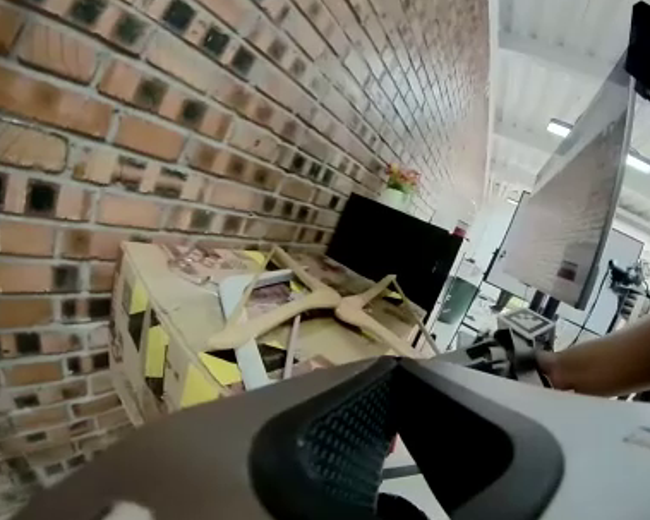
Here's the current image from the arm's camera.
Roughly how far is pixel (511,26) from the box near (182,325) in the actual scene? 267.1cm
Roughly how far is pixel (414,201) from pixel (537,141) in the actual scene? 271.9cm
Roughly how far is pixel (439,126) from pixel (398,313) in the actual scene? 111.3cm
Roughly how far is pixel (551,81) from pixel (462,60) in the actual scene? 158.4cm
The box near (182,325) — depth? That's 29.0cm.
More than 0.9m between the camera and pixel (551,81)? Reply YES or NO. YES.
